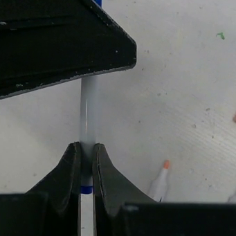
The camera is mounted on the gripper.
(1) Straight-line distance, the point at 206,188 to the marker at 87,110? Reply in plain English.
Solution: ~5.7 inches
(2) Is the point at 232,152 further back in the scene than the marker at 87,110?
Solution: yes
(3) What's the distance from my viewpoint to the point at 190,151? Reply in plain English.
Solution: Roughly 9.6 inches.
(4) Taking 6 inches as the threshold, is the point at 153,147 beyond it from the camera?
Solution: yes
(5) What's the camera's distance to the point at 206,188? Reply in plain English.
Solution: About 9.3 inches.
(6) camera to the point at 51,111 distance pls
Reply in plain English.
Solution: It's roughly 11.0 inches from the lens.
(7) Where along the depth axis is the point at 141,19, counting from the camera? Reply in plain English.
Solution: Estimated at 10.7 inches.
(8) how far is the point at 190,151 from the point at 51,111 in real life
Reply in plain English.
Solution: 5.5 inches or so.
